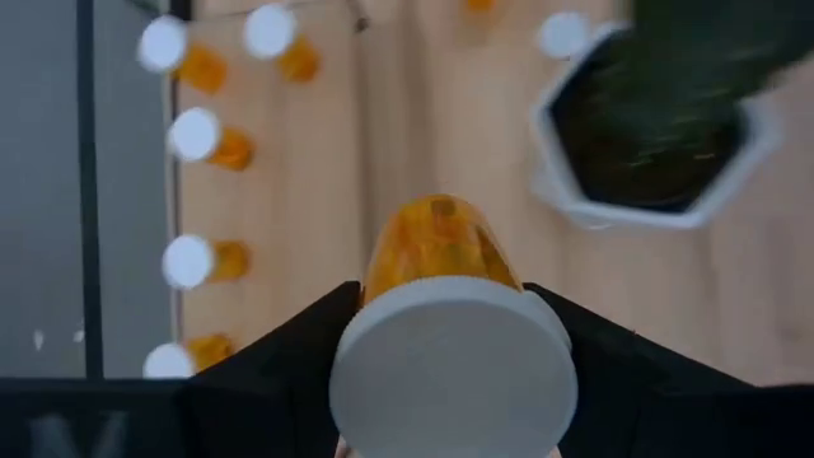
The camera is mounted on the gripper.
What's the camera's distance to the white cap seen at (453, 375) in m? 0.071 meters
